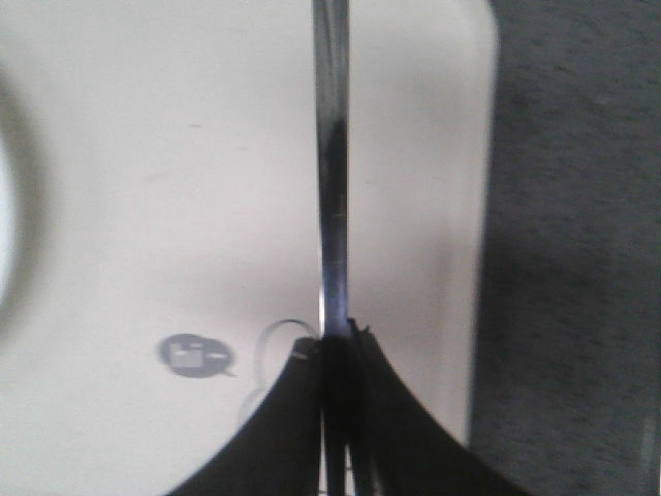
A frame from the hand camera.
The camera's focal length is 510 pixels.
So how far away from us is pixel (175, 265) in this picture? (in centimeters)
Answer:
21.5 centimeters
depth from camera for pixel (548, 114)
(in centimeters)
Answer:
22.0 centimeters
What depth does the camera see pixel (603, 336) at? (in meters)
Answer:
0.218 meters
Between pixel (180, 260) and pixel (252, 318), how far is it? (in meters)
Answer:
0.039 meters
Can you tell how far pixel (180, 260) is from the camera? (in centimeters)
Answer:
21.5 centimeters
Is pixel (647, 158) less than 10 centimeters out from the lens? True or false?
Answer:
False
